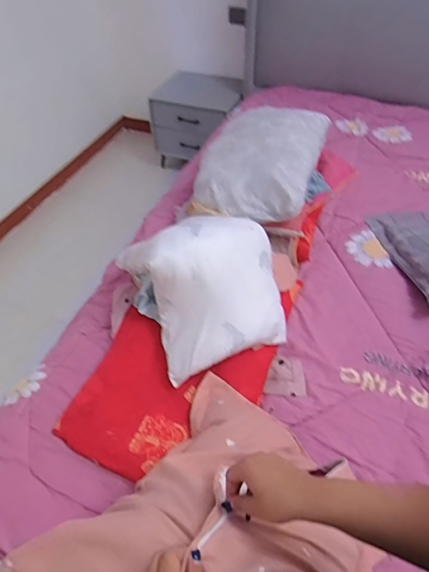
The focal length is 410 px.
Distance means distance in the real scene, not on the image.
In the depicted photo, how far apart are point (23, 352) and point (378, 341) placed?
1606 millimetres

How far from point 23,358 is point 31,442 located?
1159mm

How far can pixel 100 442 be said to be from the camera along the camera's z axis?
2.800 feet

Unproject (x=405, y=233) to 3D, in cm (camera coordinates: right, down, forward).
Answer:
(57.5, -15.9, 124.6)

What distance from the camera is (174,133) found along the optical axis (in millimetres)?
2254

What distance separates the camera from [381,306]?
3.733 ft

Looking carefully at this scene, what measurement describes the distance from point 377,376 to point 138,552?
72.4cm

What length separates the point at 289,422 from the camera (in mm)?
931

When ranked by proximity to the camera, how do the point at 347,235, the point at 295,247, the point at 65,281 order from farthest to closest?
the point at 65,281, the point at 347,235, the point at 295,247

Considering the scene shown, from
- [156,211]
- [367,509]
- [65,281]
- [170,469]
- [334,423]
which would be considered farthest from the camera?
[65,281]

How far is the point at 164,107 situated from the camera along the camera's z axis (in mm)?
2170

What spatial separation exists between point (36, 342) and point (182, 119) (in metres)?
1.35

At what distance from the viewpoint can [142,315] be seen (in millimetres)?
1011

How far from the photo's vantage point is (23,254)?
80.05 inches

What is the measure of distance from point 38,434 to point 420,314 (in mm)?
991

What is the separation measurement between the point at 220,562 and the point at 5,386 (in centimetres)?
174.1

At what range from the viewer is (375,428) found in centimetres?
90.7

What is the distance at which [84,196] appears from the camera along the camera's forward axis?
218.9 cm

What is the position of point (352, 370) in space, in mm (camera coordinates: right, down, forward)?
(334, 203, 1001)

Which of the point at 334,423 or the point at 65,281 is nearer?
the point at 334,423

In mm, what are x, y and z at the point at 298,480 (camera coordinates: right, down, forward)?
(89, 208, 442)

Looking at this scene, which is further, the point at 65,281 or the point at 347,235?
the point at 65,281

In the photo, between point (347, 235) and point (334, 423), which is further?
point (347, 235)
